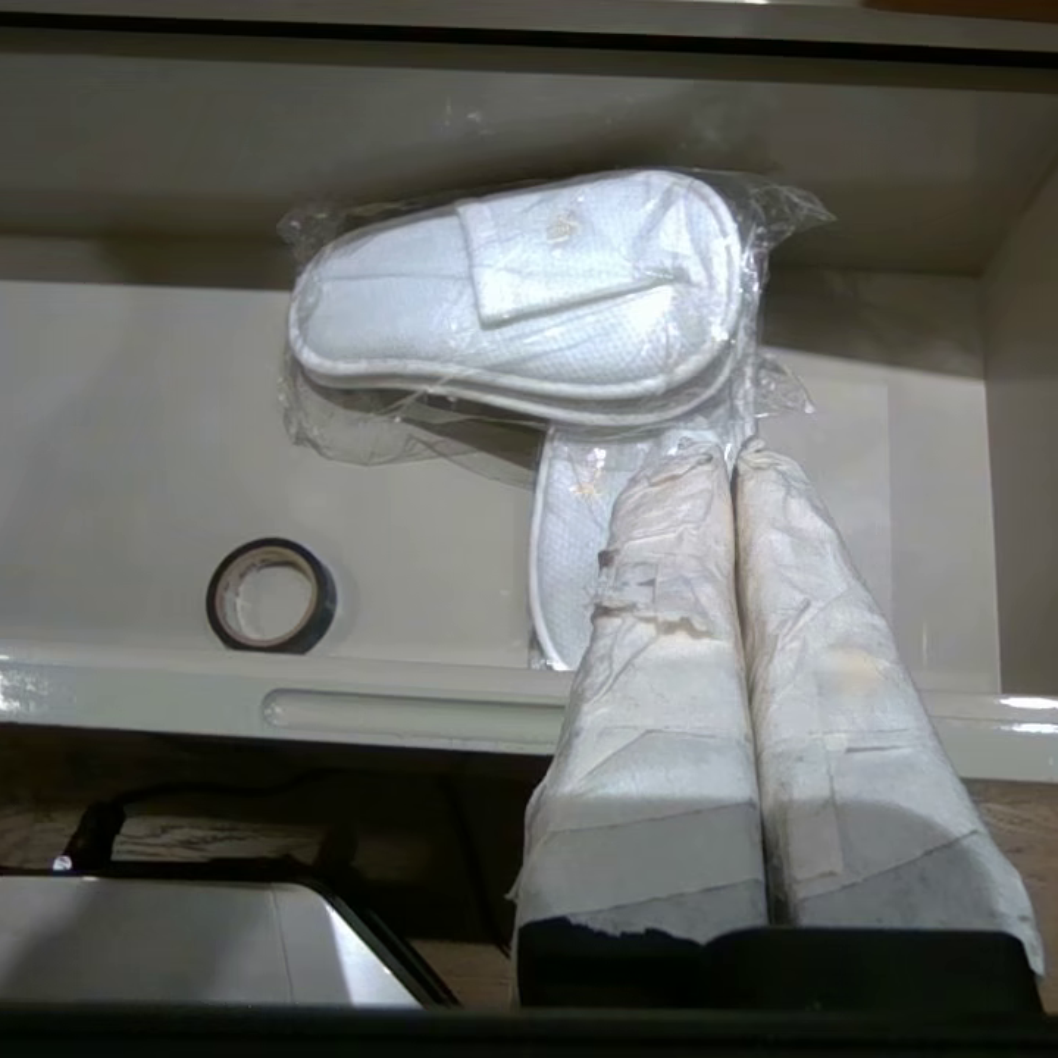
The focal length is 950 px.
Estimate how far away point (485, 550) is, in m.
0.480
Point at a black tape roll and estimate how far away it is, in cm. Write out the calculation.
Pixel: (265, 553)
Opposite edges: (207, 595), (335, 595)
Size in the image = 335 - 207 = 128 px
Actual size ~ 6.3 cm
Distance from the camera = focal length * actual size / size in the image = 950 * 6.3 / 128 = 46.8 cm
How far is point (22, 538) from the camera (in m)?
0.483
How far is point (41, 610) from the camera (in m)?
0.475
